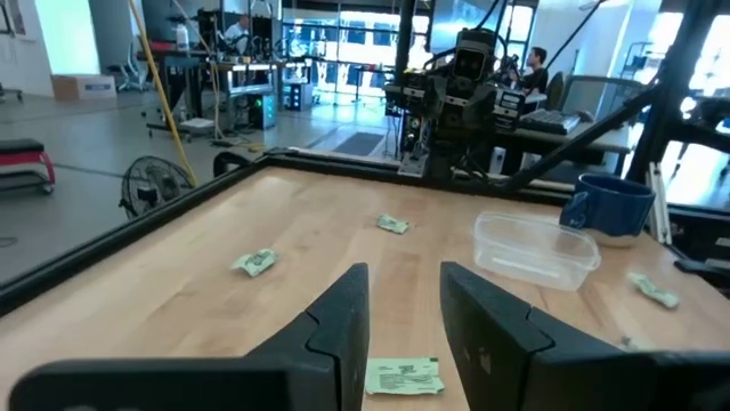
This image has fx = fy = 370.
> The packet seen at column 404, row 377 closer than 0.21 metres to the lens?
nope
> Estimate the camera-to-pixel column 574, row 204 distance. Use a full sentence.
Along the camera's viewing axis, pixel column 574, row 204 is 0.54 metres out.
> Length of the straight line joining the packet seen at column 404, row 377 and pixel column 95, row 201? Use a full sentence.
Going straight from the packet seen at column 404, row 377 to pixel column 95, row 201 covers 3.02 metres.
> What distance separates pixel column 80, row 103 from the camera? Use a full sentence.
The estimated depth of pixel column 80, row 103 from the camera is 5.21 metres.
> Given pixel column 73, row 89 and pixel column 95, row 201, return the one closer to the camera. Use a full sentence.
Of pixel column 95, row 201 and pixel column 73, row 89, the one nearer the lens is pixel column 95, row 201.
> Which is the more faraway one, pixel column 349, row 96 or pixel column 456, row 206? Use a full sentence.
Comparing pixel column 456, row 206 and pixel column 349, row 96, the more distant object is pixel column 349, row 96.
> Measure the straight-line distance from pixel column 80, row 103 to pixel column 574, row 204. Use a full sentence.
A straight line from pixel column 80, row 103 to pixel column 574, row 204 would be 6.59 metres long.
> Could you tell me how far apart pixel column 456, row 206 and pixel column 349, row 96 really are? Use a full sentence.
The estimated distance from pixel column 349, row 96 to pixel column 456, row 206 is 4.45 metres.
